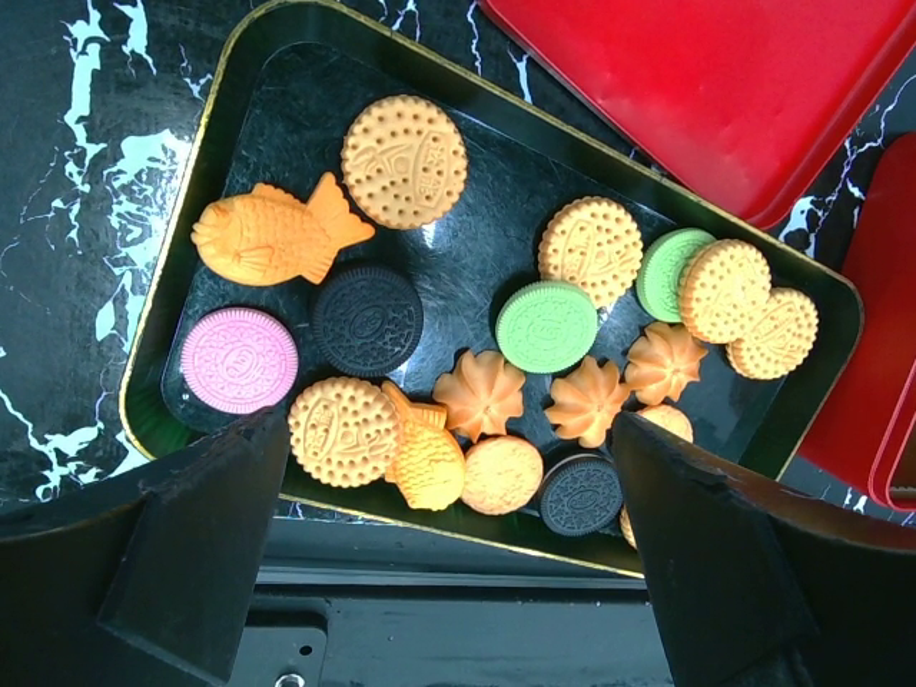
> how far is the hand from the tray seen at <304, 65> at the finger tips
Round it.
0.14 meters
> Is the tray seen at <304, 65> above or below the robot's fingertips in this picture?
above
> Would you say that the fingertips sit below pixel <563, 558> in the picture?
no
